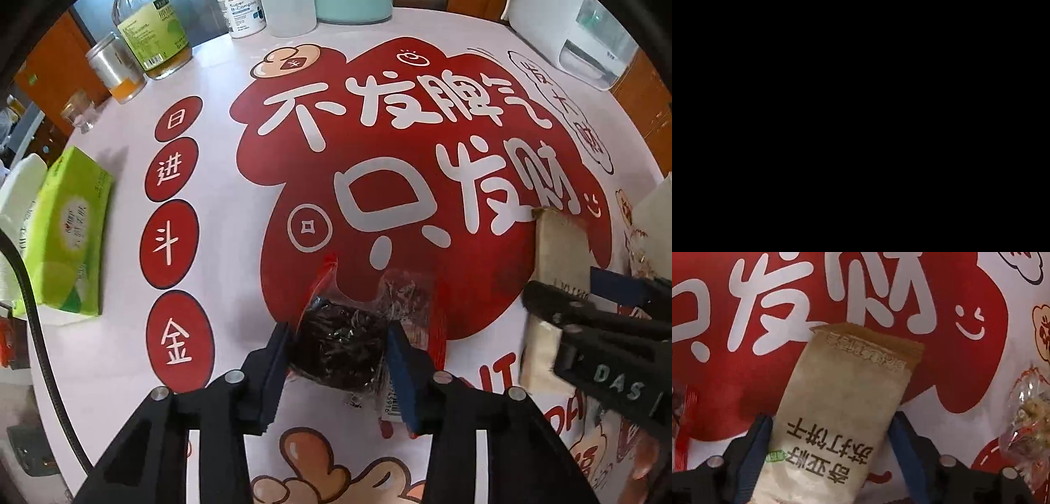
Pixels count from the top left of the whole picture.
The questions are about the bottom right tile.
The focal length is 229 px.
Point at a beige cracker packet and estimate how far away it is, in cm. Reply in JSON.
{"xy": [848, 383], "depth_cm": 11.5}
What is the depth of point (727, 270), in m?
0.15
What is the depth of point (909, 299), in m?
0.14
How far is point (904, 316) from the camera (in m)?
0.14
